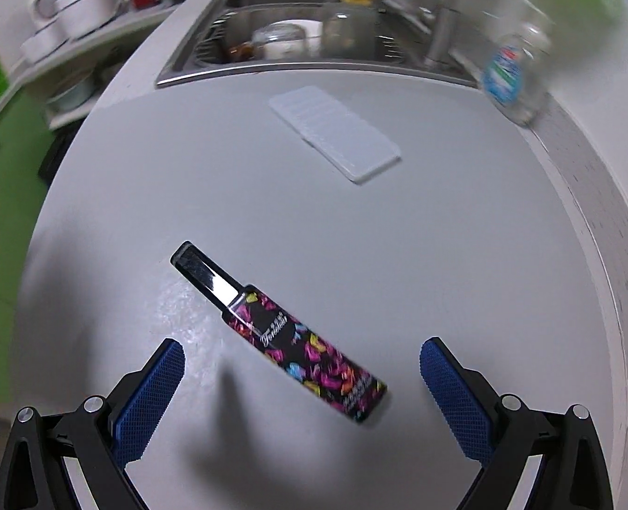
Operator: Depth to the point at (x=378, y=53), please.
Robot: Approx. 31.8 cm
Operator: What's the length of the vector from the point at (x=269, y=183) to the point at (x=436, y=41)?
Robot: Approx. 31.1 cm
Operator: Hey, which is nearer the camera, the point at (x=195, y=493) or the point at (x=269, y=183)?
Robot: The point at (x=195, y=493)
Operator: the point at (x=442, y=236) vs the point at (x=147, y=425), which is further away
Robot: The point at (x=442, y=236)
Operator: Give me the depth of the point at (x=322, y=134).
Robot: Approx. 20.0 cm
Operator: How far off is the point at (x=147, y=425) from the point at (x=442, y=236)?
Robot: Approx. 18.6 cm
